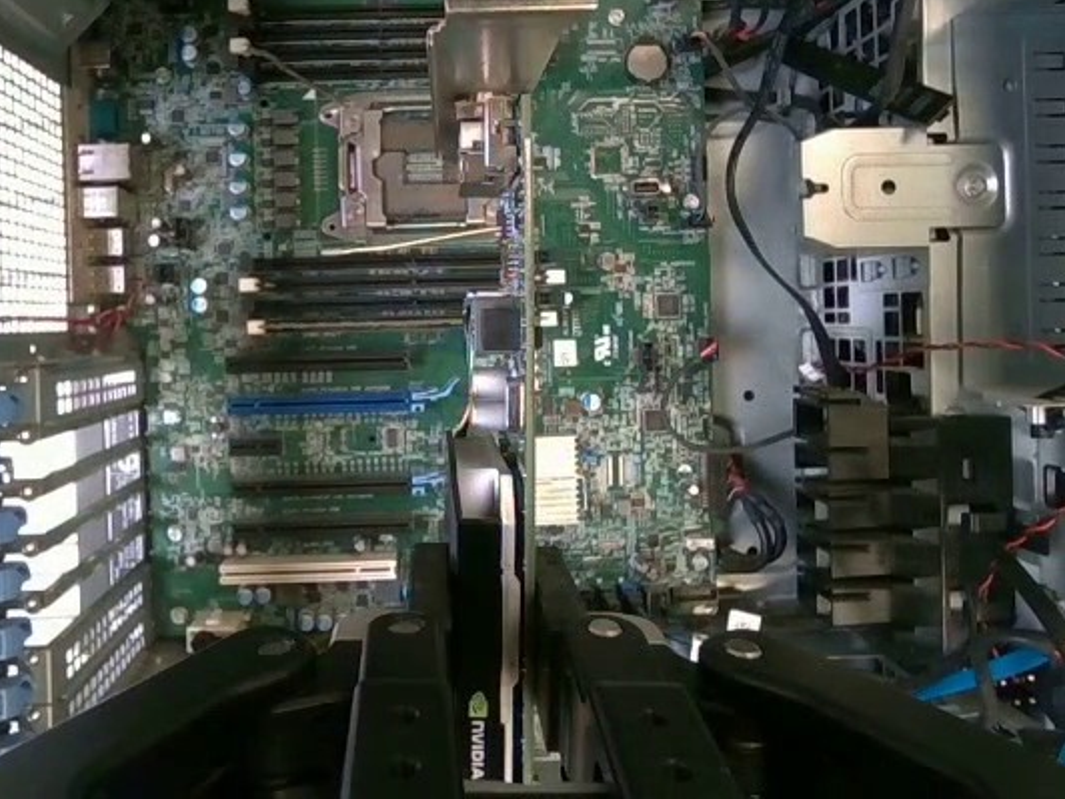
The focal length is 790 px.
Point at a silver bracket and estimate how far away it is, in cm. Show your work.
Pixel: (885, 187)
Edge pixels: (805, 188), (1003, 188)
Span in pixels = 1003 - 805 = 198 px
Real span ~ 8.3 cm
Distance = focal length * real span / span in pixels = 790 * 8.3 / 198 = 33.1 cm
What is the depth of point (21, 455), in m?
0.283
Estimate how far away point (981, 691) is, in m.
0.272
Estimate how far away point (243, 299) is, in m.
0.386
